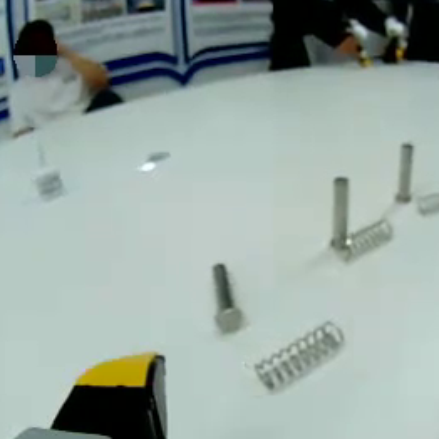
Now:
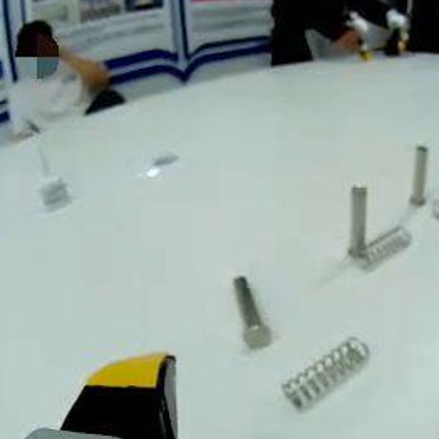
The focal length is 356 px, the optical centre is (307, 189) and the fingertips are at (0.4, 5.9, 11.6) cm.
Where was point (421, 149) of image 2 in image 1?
[407, 147]
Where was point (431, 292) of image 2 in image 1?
[412, 283]
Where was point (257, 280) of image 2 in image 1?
[235, 267]
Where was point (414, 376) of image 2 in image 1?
[391, 363]
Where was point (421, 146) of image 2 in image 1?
[407, 144]
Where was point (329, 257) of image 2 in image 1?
[311, 249]
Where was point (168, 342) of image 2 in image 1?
[154, 338]
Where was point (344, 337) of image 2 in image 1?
[320, 322]
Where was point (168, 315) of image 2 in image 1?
[150, 303]
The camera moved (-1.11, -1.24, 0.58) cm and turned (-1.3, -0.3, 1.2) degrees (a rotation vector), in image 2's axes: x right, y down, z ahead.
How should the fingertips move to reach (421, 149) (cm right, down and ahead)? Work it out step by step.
Match in image 1: (407, 147)
Lens distortion: too large to triangulate
Depth by eye ≈ 32.0 cm
Right of the camera ≈ 10.7 cm
Down from the camera ≈ -3.7 cm
From the fingertips = (right, down, depth) - fingertips = (10.7, -3.7, 32.0) - (0.4, 5.9, 11.6) = (10.3, -9.6, 20.4) cm
Would the fingertips close on that exact spot? no
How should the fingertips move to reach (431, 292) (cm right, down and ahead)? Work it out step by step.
Match in image 1: (412, 283)
Lens distortion: too large to triangulate
Depth by eye ≈ 23.2 cm
Right of the camera ≈ 8.7 cm
Down from the camera ≈ 7.2 cm
From the fingertips = (right, down, depth) - fingertips = (8.7, 7.2, 23.2) - (0.4, 5.9, 11.6) = (8.3, 1.3, 11.6) cm
Would the fingertips close on that exact spot? no
